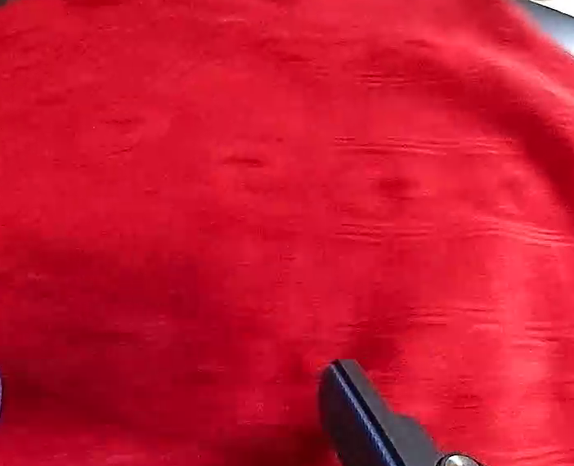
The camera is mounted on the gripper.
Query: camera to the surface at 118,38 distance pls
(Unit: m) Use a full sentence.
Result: From the viewpoint of this photo, the surface at 118,38 is 0.227 meters away.
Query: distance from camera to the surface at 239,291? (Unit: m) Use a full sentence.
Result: Relative to the camera, the surface at 239,291 sits at a depth of 0.159 meters.
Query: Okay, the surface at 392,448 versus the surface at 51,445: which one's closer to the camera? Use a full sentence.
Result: Comparing the surface at 392,448 with the surface at 51,445, the nearer to the camera is the surface at 392,448.
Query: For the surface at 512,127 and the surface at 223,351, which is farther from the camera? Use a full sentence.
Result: Between the surface at 223,351 and the surface at 512,127, the one that lies farther from the camera is the surface at 512,127.
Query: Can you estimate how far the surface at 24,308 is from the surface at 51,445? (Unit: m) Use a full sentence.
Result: A straight line from the surface at 51,445 to the surface at 24,308 would be 0.050 meters long.
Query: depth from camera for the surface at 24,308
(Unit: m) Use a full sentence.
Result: The surface at 24,308 lies at roughly 0.152 meters from the camera.
